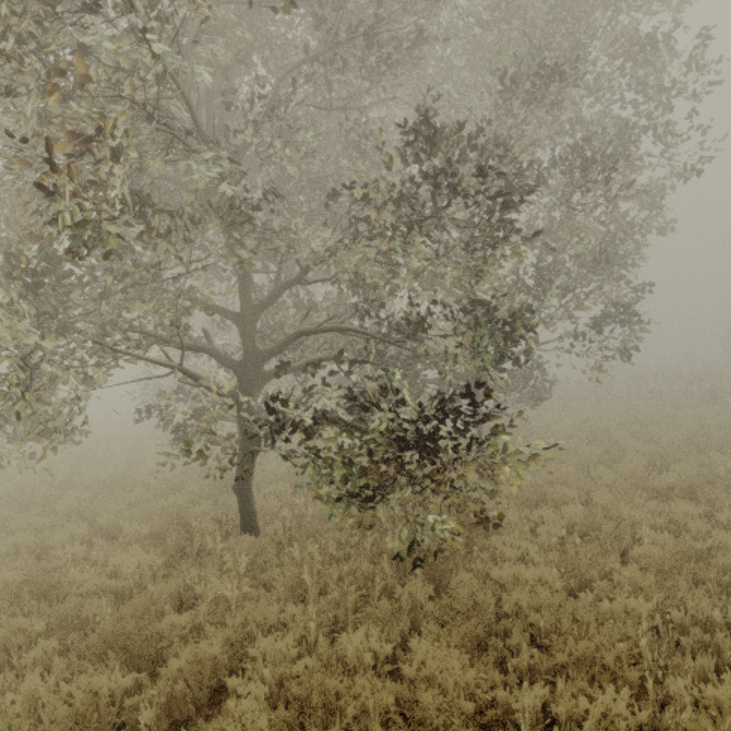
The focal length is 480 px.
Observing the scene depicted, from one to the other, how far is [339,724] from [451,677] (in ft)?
3.29

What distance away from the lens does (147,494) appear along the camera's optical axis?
11.2 m

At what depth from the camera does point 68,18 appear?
19.6ft

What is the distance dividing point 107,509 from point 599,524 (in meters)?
10.5

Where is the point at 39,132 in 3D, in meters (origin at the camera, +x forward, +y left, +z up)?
(4.84, 3.12, 2.20)

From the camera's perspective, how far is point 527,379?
1480cm

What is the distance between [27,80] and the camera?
22.6 feet

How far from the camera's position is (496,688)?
436cm

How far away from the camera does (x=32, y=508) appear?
400 inches

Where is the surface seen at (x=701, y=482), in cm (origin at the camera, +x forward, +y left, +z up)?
(941, -677, -239)

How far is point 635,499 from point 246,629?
764 centimetres

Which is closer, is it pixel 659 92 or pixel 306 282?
pixel 306 282

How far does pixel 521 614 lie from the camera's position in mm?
5304

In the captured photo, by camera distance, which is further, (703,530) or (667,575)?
(703,530)

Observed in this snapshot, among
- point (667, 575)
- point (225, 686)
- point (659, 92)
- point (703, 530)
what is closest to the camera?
point (225, 686)

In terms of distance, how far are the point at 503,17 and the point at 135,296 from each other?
9.48m

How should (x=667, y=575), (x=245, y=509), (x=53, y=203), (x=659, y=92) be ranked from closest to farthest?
(x=53, y=203) → (x=667, y=575) → (x=245, y=509) → (x=659, y=92)

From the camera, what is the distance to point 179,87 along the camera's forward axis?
20.0 ft

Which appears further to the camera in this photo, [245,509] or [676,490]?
[676,490]

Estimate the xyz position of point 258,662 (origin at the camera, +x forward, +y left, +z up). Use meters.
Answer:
(4.68, 1.08, -3.05)

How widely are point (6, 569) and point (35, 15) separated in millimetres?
7640

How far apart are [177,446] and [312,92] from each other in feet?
25.9

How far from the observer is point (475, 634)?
4692mm
